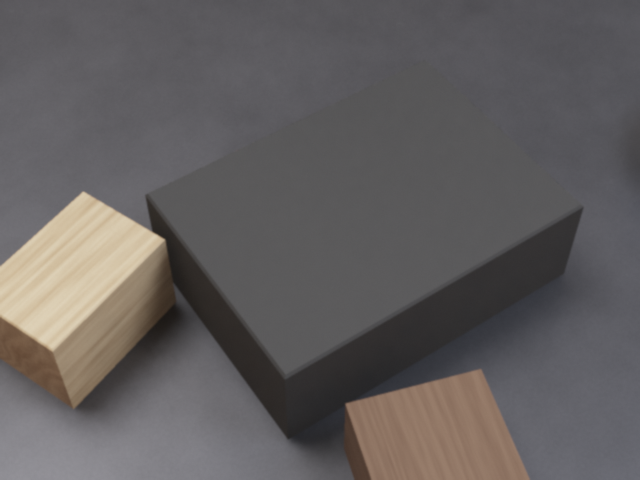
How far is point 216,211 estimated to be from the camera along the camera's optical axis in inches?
12.95

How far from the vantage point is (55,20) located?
0.44 m

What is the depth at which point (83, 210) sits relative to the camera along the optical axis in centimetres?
33.3

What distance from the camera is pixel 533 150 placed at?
39.4cm

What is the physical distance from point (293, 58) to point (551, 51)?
10.2cm

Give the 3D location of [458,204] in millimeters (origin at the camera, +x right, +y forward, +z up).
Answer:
(42, 330, 11)

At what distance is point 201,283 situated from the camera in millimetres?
324

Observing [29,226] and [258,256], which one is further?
[29,226]

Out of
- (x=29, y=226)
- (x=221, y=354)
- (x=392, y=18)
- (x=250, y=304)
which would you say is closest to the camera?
(x=250, y=304)

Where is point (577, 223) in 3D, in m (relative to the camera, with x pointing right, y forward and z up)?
(0.080, 0.337, 0.005)

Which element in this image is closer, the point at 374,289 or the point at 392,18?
the point at 374,289

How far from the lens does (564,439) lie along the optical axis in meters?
0.32

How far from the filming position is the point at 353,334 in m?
0.30

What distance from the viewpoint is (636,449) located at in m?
0.32

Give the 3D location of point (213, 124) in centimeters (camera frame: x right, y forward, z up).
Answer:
(-4.0, 40.2, 4.3)

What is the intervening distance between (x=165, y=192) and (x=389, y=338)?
0.08 meters

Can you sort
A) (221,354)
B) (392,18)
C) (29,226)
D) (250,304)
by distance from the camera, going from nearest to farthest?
(250,304)
(221,354)
(29,226)
(392,18)

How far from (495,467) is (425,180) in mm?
94

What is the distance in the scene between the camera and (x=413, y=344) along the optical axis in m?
0.33

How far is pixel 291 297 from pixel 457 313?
0.179ft

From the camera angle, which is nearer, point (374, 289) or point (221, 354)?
point (374, 289)

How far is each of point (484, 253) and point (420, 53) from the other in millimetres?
132
